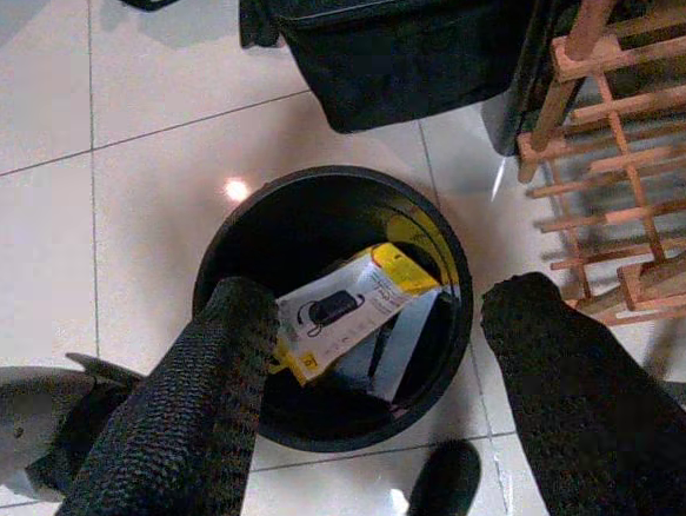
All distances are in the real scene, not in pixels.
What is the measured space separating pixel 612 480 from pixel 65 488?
1.099ft

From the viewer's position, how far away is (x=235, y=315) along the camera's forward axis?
0.09 meters

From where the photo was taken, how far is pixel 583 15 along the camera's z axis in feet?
1.08

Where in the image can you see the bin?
(319, 222)

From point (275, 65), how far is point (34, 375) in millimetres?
584

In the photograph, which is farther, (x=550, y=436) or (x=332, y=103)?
(x=332, y=103)

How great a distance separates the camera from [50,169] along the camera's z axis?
0.81 m

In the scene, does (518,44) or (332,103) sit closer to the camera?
(518,44)

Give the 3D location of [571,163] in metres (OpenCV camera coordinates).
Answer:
(0.296, -0.123, 0.606)

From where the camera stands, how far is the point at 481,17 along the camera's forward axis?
0.47 m

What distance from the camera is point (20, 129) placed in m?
0.84

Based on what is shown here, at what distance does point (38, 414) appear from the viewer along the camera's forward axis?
0.936 feet

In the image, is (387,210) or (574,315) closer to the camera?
(574,315)

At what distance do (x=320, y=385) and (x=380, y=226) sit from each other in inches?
7.28

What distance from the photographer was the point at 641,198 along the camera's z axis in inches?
13.67

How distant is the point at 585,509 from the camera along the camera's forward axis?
63 mm

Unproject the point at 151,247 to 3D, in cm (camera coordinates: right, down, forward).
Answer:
(-29.4, -1.5, 73.3)

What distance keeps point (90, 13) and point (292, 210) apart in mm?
672
